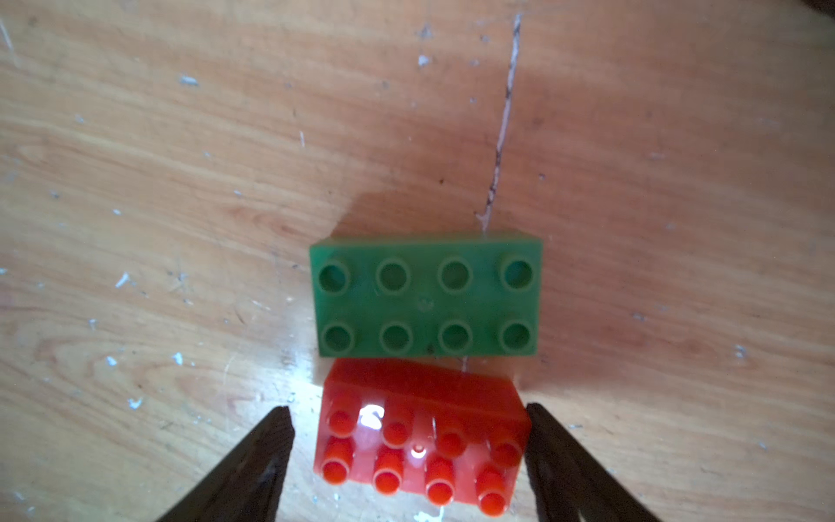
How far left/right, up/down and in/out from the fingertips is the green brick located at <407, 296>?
Left 0.1 inches, up 1.7 inches, forward 0.2 inches
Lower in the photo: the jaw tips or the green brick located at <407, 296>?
The jaw tips
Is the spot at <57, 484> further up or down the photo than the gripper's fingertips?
Down
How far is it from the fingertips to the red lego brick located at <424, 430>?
0.3 inches
